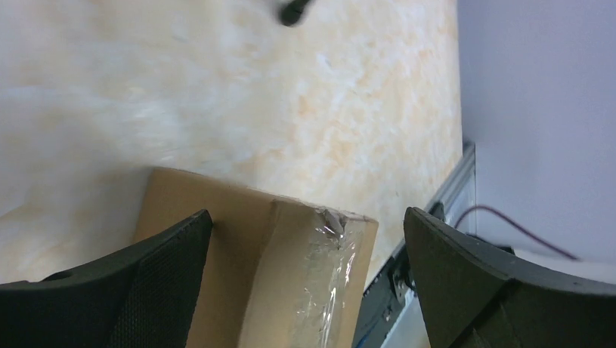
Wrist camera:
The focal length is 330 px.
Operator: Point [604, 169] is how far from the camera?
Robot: Roughly 58.8 centimetres.
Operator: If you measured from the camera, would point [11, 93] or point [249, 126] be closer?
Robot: Point [11, 93].
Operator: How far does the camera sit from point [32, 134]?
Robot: Roughly 16.5 centimetres.
